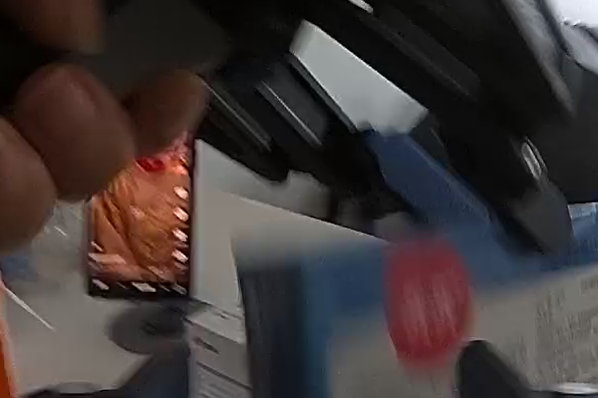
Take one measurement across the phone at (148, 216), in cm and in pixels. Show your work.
Real size: about 7.6 cm
Edge pixels: (86, 215), (193, 218)
Apparent size = sqrt((193 - 86)^2 + (218 - 215)^2) = 107 px
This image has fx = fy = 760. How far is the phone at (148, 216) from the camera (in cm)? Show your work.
Depth = focal length * real size / apparent size = 760 * 7.6 / 107 = 54.0 cm
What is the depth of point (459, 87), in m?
0.168
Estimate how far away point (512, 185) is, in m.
0.180
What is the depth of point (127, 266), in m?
0.504
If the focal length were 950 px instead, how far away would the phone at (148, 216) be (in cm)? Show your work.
Depth = focal length * real size / apparent size = 950 * 7.6 / 107 = 67.5 cm
